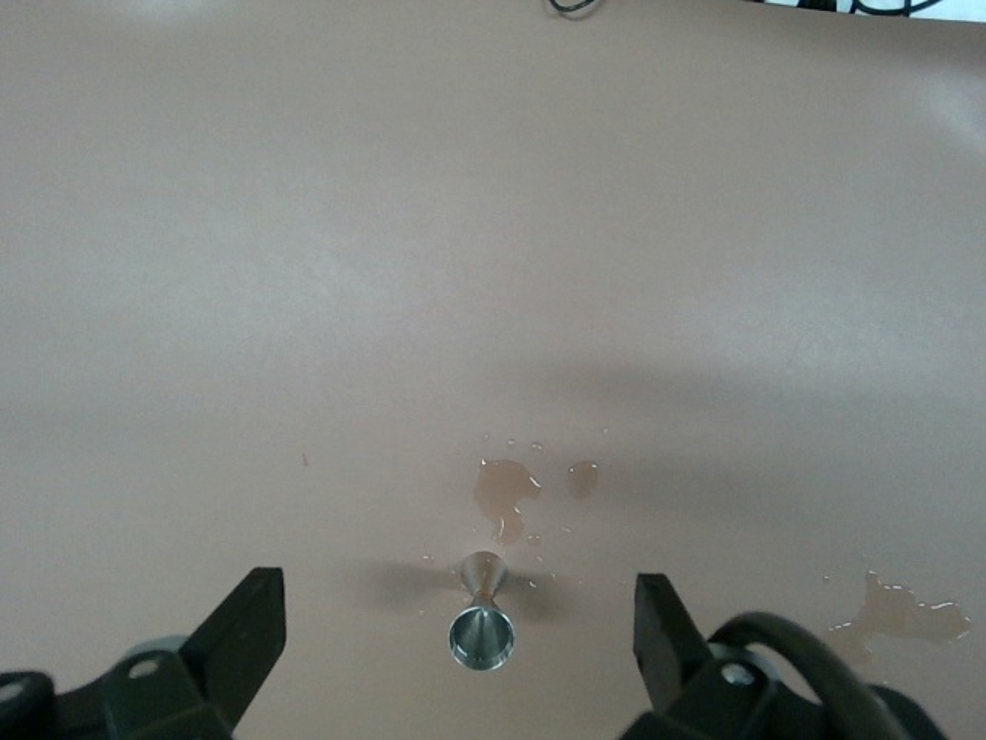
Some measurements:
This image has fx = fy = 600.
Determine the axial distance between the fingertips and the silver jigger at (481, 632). Approx. 26.7 cm.
